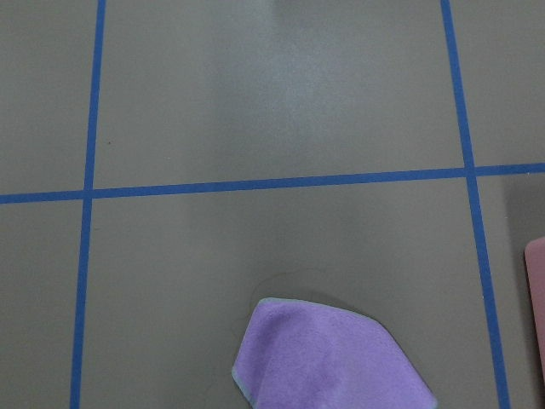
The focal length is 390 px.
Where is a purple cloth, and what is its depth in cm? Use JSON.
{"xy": [309, 355], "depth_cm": 33.1}
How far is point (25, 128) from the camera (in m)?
0.439
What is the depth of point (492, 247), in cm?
38.0
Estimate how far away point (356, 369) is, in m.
0.334
